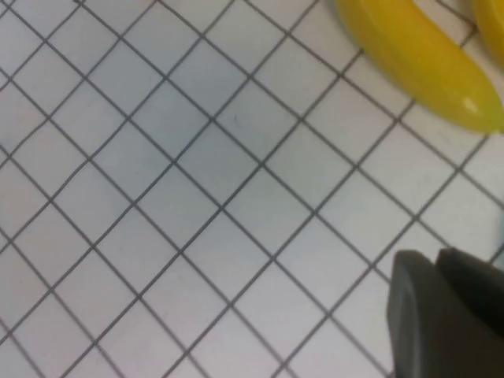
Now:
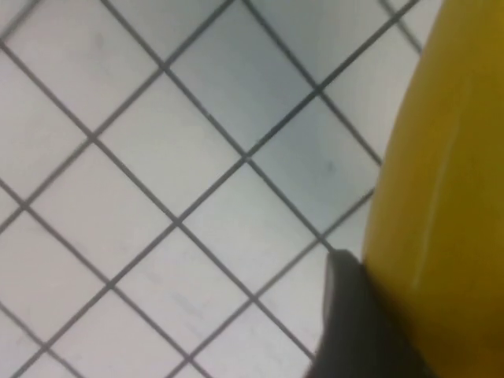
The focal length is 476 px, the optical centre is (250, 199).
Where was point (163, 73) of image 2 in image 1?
out of view
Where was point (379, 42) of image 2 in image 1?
out of view
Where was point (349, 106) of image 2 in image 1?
out of view
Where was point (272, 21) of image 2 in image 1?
out of view
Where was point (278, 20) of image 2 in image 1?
out of view
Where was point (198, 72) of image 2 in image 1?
out of view
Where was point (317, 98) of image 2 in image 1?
out of view
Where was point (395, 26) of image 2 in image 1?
out of view
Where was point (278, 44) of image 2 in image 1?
out of view
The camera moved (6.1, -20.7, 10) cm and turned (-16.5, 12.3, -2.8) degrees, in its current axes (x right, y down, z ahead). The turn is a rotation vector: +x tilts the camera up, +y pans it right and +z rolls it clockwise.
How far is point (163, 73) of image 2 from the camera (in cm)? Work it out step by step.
In image 1: out of view, so can't triangulate
Depth ≈ 23.8 cm
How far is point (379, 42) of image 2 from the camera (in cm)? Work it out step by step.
In image 1: out of view, so can't triangulate
Depth ≈ 24.3 cm
